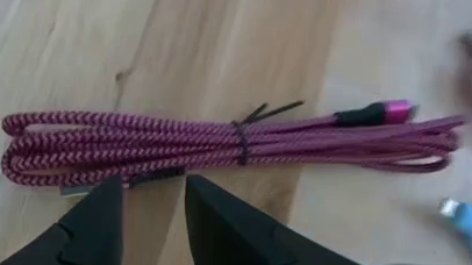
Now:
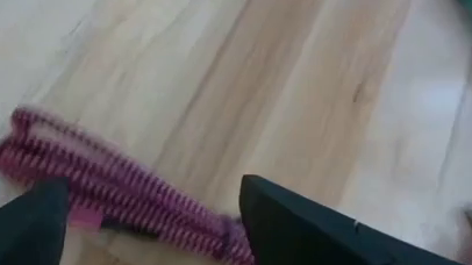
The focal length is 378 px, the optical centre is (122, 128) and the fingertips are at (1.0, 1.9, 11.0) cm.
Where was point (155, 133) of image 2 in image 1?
[124, 43]
